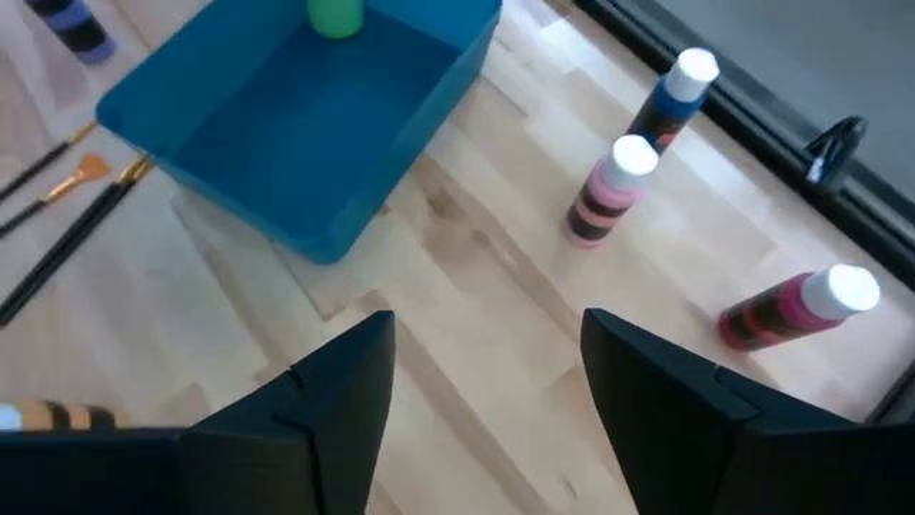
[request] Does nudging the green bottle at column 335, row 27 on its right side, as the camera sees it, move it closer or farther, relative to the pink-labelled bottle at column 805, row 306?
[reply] farther
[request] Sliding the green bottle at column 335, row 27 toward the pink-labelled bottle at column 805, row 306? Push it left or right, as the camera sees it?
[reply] right
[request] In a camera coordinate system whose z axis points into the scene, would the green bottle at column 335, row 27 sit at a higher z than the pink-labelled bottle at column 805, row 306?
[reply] yes
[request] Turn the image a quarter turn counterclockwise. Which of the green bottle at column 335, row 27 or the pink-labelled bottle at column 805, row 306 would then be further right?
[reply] the pink-labelled bottle
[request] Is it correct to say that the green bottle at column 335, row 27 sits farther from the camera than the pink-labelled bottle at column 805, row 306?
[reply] yes
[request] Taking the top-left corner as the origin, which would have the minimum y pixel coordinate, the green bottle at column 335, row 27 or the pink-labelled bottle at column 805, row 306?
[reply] the green bottle
